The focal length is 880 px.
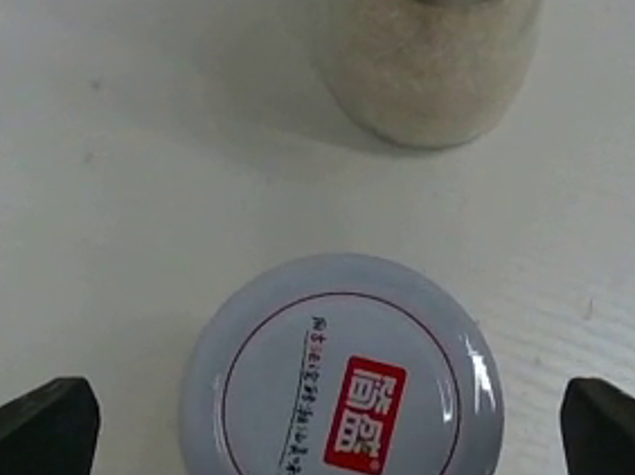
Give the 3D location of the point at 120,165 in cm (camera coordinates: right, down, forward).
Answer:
(-6.1, -2.2, 27.7)

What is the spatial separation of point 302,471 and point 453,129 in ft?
0.436

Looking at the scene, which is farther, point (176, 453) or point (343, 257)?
point (176, 453)

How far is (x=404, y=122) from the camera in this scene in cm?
25.8

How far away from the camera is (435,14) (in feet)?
0.677

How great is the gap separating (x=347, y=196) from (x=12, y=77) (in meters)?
0.114

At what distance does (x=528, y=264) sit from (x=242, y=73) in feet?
0.354

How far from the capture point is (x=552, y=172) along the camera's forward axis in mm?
271

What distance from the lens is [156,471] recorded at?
252 mm

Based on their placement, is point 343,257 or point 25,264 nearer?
point 343,257

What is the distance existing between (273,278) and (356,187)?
0.353 feet

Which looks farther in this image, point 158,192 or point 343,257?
point 158,192

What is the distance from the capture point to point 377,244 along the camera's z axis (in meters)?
0.267

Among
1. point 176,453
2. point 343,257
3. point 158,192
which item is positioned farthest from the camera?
point 158,192

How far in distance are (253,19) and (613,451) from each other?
20.7 centimetres

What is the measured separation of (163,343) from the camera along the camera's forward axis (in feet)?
0.859

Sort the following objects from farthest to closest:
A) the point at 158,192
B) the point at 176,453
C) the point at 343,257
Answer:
the point at 158,192
the point at 176,453
the point at 343,257

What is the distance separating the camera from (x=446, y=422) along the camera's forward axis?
16.1 centimetres

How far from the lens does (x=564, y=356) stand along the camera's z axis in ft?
0.840

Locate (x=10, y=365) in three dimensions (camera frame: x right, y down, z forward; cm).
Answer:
(-9.1, 3.8, 26.2)

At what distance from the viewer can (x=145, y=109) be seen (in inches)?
11.09

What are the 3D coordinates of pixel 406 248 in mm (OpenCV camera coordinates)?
(27, 4, 267)

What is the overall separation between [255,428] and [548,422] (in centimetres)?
12.1
